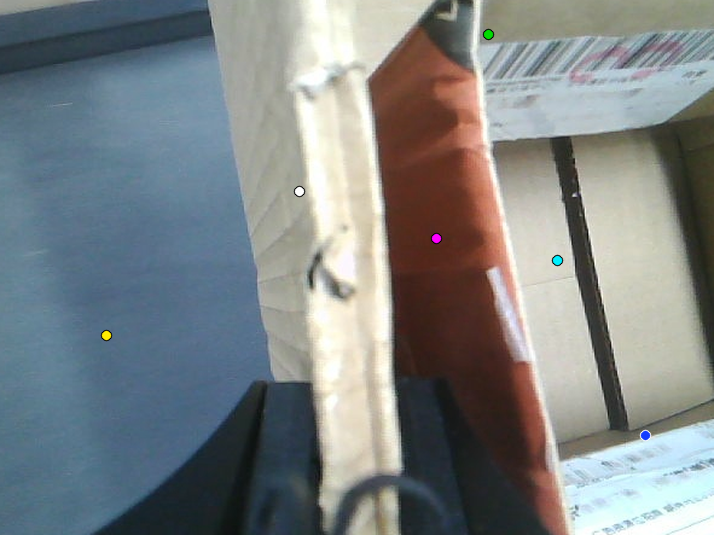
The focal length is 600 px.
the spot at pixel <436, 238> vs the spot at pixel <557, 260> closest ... The spot at pixel <436, 238>
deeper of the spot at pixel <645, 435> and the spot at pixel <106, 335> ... The spot at pixel <106, 335>
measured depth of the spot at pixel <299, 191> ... 90 mm
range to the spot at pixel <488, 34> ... 177 mm
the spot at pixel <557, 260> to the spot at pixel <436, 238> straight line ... 178 mm
